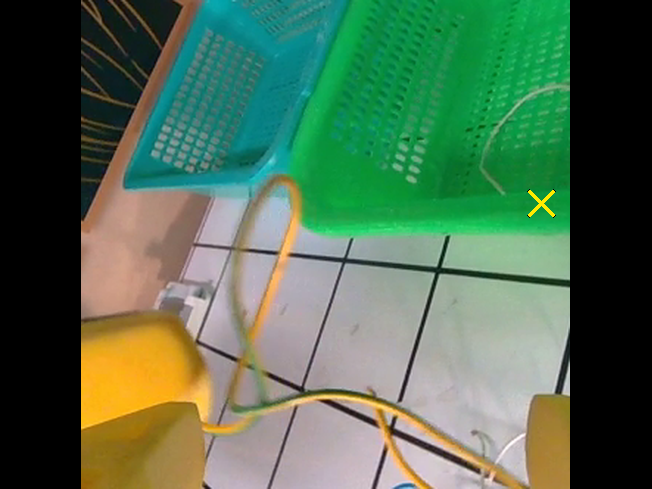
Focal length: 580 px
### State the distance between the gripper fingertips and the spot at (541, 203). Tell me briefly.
The fingertips are 12.9 centimetres from the spot at (541, 203).

